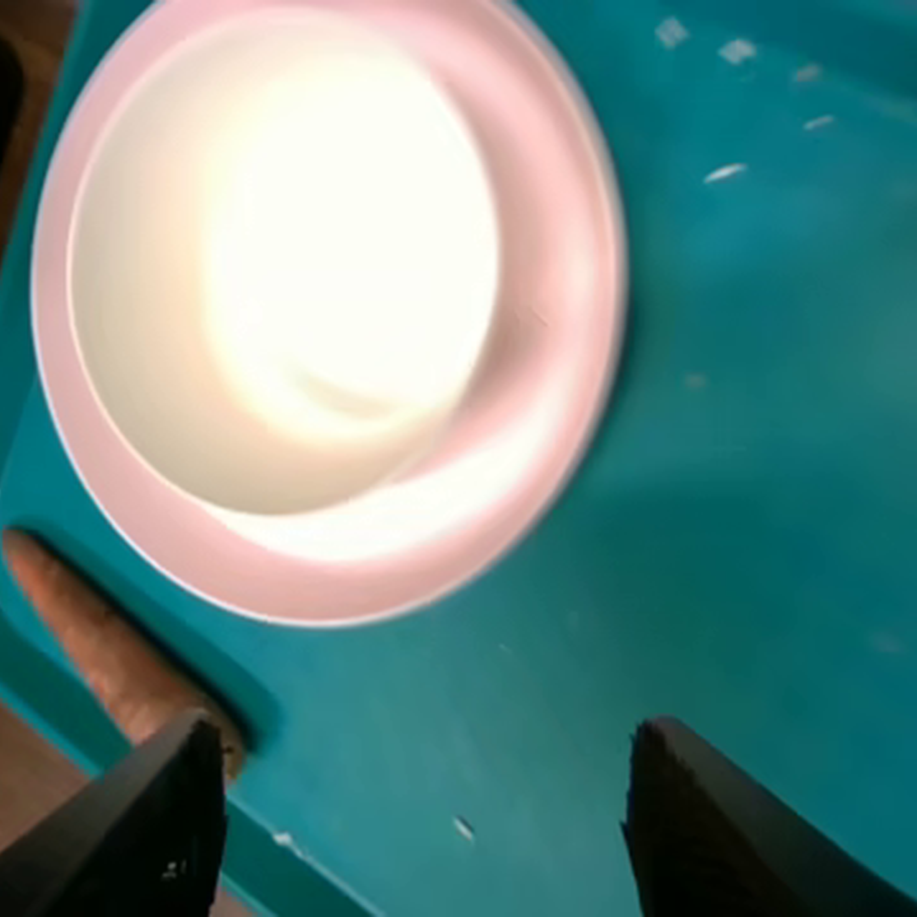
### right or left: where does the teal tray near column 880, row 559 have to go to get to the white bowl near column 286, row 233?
left

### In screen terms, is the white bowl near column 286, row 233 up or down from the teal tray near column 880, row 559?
up

